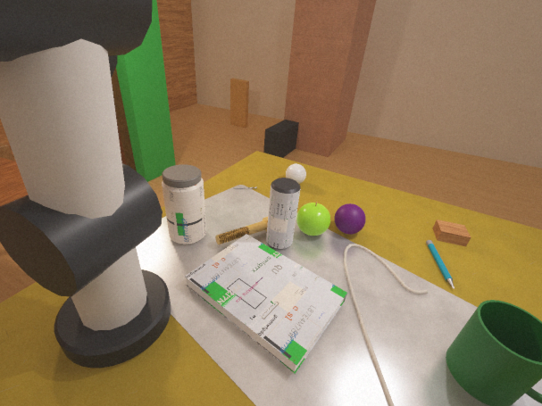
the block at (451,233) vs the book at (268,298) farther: The block
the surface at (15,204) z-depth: 244 mm
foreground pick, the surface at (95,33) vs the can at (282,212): The surface at (95,33)
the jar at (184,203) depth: 485 mm
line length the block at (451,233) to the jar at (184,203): 549 mm
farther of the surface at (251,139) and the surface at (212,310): The surface at (251,139)
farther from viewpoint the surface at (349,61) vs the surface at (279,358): The surface at (349,61)
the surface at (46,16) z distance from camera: 163 mm
